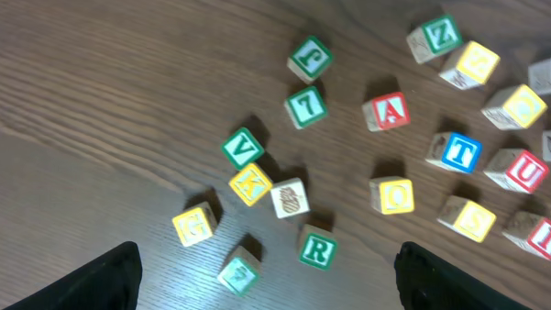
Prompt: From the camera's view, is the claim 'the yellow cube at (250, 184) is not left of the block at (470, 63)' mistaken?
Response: Yes.

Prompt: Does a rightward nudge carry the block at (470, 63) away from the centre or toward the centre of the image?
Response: Away from the centre.

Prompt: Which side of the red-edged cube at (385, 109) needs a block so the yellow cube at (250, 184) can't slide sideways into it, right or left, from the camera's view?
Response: Left.

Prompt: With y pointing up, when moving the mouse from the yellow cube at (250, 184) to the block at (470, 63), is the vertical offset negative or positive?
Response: Positive.

